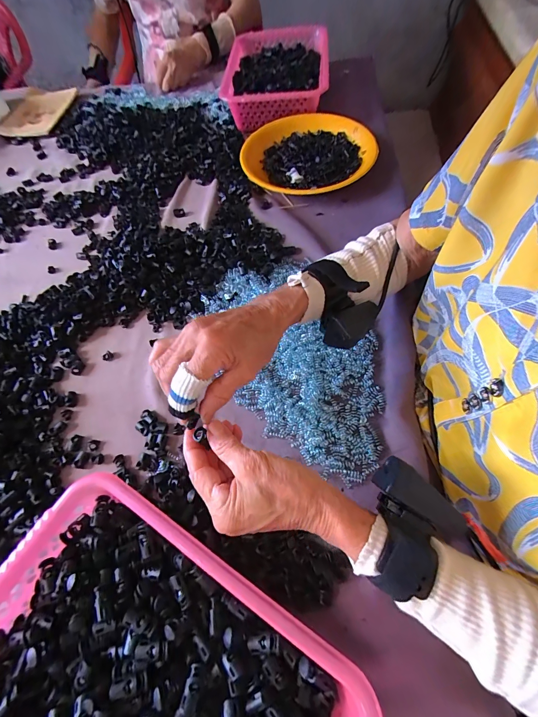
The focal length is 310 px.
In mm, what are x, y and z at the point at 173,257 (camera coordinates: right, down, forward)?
(-152, -163, 490)

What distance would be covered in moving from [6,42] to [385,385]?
1.765 meters

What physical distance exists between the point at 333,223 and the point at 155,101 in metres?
0.627

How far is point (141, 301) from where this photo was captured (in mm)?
468

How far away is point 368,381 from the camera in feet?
1.262

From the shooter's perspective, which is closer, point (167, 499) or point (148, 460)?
point (167, 499)

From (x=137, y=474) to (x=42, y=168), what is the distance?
0.744 m

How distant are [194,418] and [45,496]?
0.779 feet

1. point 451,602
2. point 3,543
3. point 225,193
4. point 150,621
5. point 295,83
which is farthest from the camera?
point 295,83

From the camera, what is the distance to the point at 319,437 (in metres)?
0.353

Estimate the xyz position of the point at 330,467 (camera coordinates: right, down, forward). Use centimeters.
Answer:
(6.9, 12.2, 34.4)

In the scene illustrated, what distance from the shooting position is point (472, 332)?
262mm

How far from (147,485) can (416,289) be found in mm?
398

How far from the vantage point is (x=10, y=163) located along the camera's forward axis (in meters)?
0.708

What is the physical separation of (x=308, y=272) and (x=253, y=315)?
90 mm

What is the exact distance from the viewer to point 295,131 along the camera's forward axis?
62.4 cm

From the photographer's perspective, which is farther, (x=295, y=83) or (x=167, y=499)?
(x=295, y=83)

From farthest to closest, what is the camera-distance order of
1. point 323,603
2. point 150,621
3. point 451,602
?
point 323,603 > point 150,621 > point 451,602

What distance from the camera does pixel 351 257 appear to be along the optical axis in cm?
32.3

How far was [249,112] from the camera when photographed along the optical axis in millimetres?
636

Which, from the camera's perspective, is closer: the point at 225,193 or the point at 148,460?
the point at 148,460

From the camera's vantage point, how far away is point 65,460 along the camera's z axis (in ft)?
1.230

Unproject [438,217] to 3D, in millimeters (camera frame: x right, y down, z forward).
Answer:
(153, -127, 276)
